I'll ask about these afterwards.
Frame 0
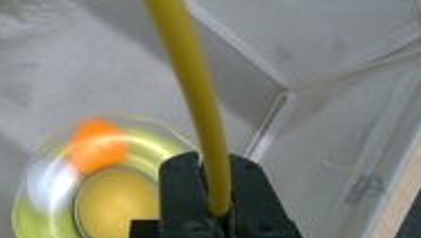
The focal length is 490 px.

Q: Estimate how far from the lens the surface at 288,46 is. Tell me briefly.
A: Somewhere near 404 mm.
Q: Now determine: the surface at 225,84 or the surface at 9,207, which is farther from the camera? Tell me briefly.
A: The surface at 225,84 is further away.
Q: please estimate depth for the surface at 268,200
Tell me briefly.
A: About 91 mm.
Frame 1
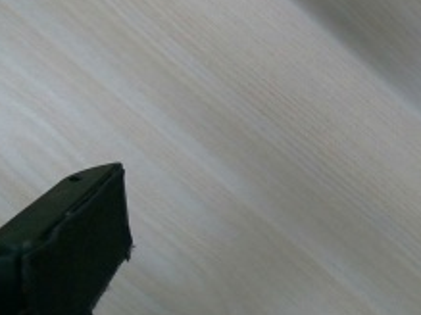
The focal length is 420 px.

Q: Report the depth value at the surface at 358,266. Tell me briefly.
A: Depth: 191 mm.
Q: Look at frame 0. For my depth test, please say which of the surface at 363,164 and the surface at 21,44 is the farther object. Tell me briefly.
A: The surface at 21,44 is the farther one.
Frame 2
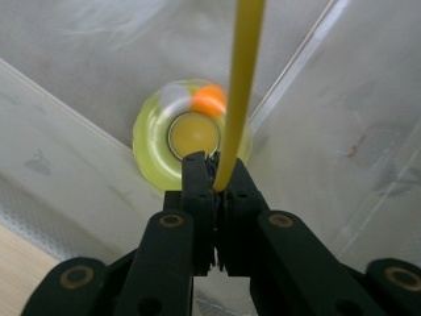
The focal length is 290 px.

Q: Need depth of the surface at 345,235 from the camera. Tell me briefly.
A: The depth is 113 mm.
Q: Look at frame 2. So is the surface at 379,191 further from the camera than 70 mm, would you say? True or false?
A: True.
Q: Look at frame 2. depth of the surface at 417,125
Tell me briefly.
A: Roughly 112 mm.
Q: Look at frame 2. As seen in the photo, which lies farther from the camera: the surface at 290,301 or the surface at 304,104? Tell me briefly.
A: The farther one is the surface at 304,104.
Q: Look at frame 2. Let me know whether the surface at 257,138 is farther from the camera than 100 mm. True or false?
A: True.
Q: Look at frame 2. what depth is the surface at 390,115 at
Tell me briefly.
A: The surface at 390,115 sits about 128 mm away.
